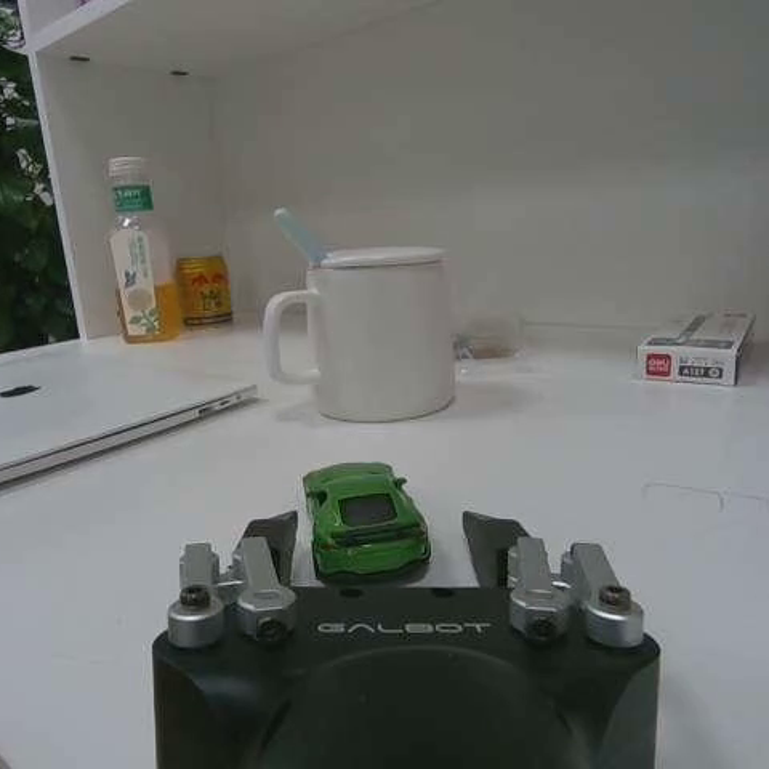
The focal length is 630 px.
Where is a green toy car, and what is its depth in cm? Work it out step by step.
Location: (367, 524)
Edge pixels: (312, 527), (419, 513)
Apparent span = √((419 − 312)² + (527 − 513)²) = 108 px
True span ≈ 3.5 cm
Distance = focal length × true span / apparent span = 630 × 3.5 / 108 = 20.4 cm
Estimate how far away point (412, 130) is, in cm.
67.4
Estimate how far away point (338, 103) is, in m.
0.727
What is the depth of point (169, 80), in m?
0.812
